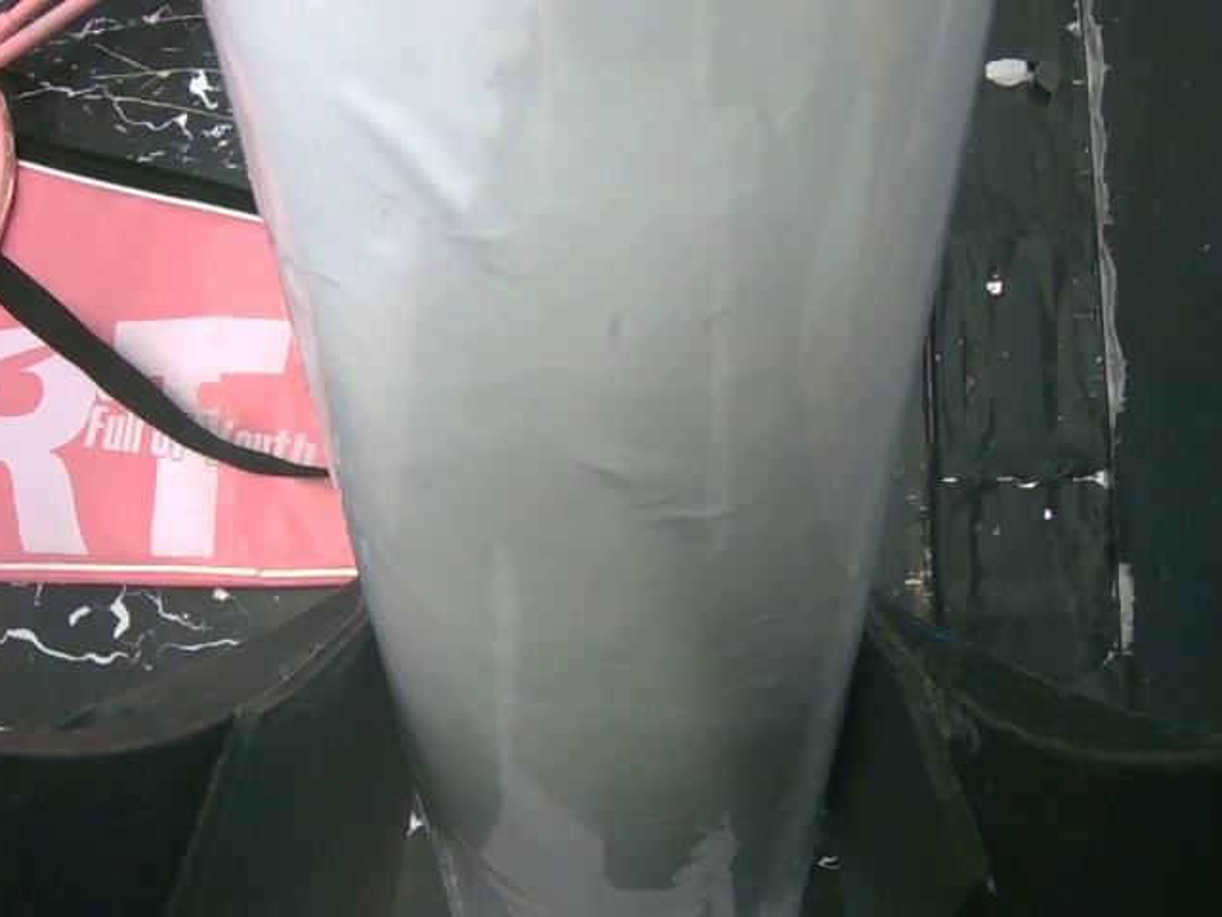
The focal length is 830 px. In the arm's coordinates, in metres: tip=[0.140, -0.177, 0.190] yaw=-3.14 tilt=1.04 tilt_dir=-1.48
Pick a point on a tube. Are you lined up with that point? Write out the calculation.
Tube: at (602, 195)
Spot straight below the gripper: (617, 564)
Offset right in the picture ≈ 0.015 m
Offset up in the picture ≈ 0.021 m
Picture right, in the arm's axes = (cos(yaw), sin(yaw)) = (cos(-3.14), sin(-3.14)) = (-1.000, -0.002)
Picture up, in the arm's axes = (-sin(yaw), cos(yaw)) = (0.002, -1.000)
Move = offset right × picture right + offset up × picture up = 0.015 × (-1.000, -0.002) + 0.021 × (0.002, -1.000) = (-0.015, -0.021) m
Goal = tip + move = (0.140, -0.177) + (-0.015, -0.021) = (0.125, -0.198) m
Distance to move = √((-0.015)² + (-0.021)²) = 0.026 m
Lined up (within 0.02 m)? 0.026 ≥ 0.02, so no
